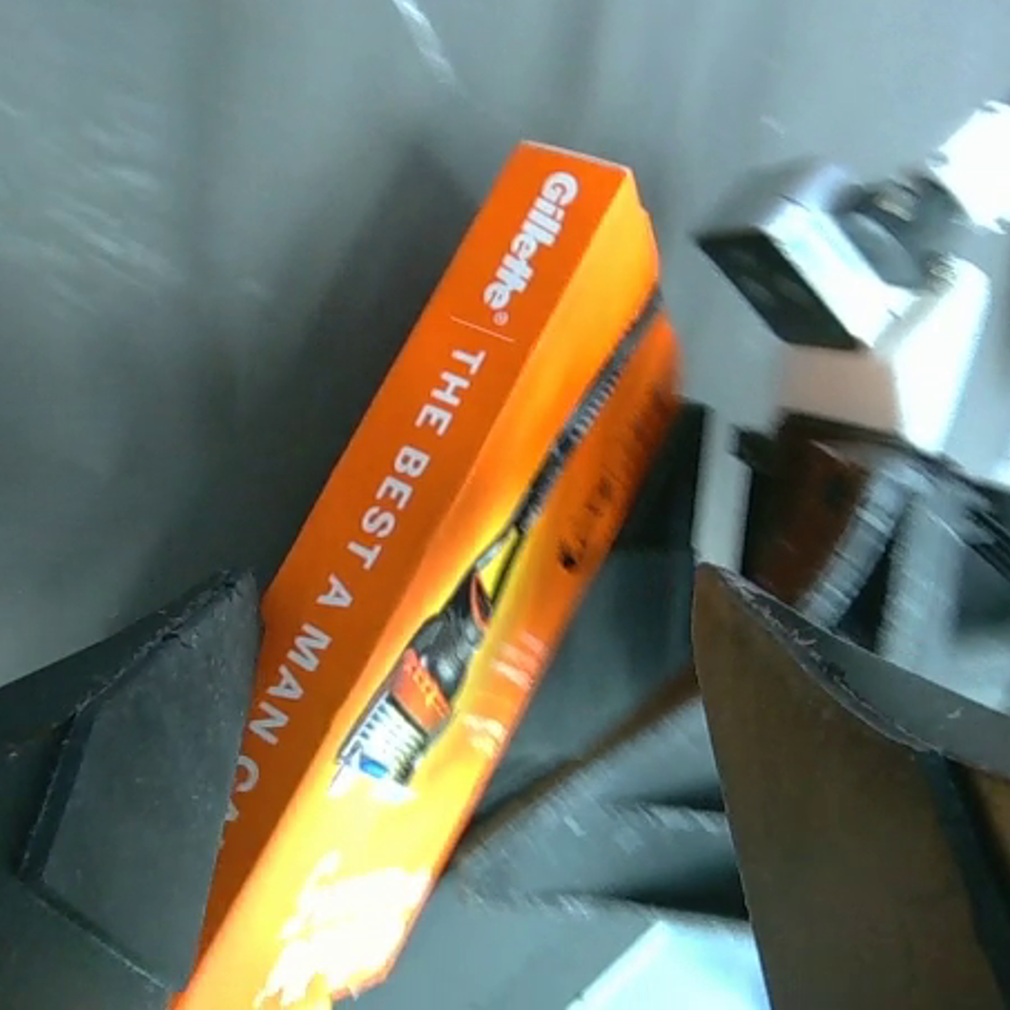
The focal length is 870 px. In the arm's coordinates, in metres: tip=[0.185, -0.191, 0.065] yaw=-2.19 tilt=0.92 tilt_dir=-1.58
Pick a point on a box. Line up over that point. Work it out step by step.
Box: at (420, 603)
Spot straight below the gripper: (453, 578)
Offset right in the image ≈ -0.009 m
Offset up in the image ≈ -0.001 m
Image right, in the arm's axes = (cos(yaw), sin(yaw)) = (cos(-2.19), sin(-2.19)) = (-0.580, -0.814)
Image up, in the arm's axes = (-sin(yaw), cos(yaw)) = (0.814, -0.580)
Move = offset right × image right + offset up × image up = -0.009 × (-0.580, -0.814) + (-0.001) × (0.814, -0.580) = (0.004, 0.008) m
Target = tip + move = (0.185, -0.191) + (0.004, 0.008) = (0.189, -0.183) m
Length of the move = √(0.004² + 0.008²) = 0.009 m
Lined up to begin with (within 0.02 m)? 0.009 < 0.02, so yes
